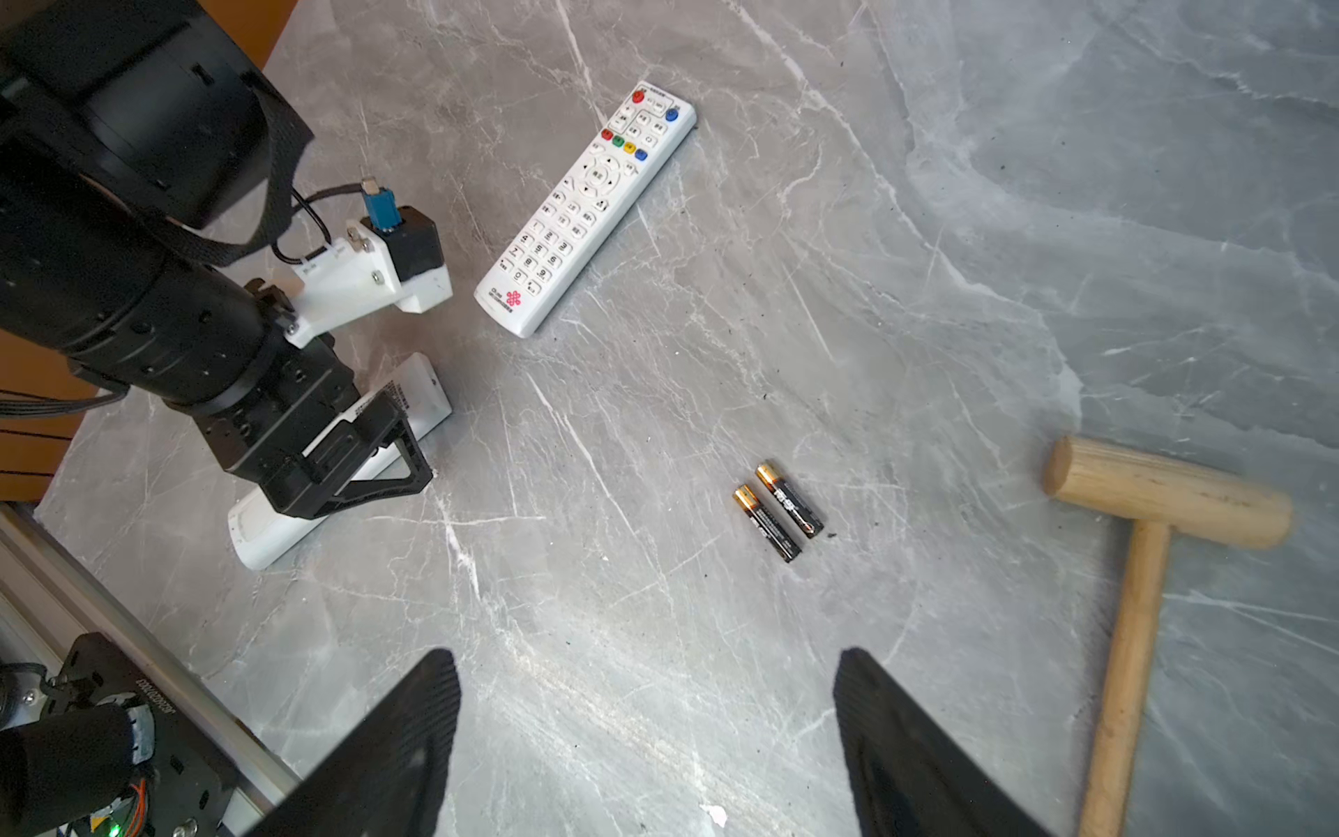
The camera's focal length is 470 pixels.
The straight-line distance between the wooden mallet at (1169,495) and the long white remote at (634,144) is 31.8cm.
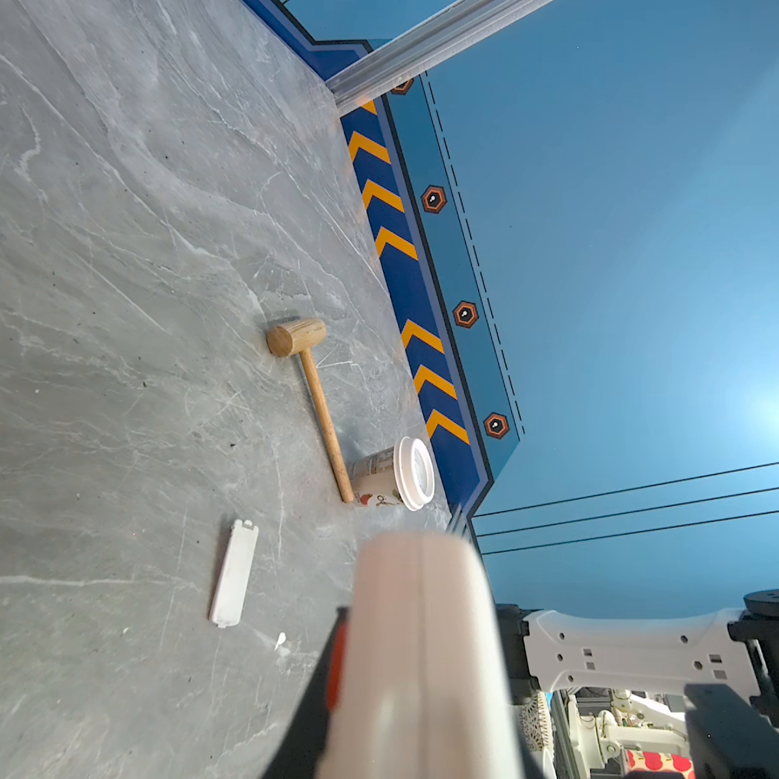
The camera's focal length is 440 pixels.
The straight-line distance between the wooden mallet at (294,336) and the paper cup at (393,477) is 16.3cm.
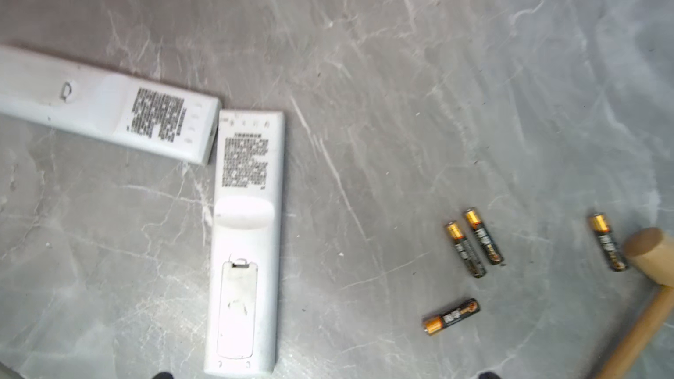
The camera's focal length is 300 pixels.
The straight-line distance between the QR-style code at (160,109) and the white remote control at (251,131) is 6.8cm.
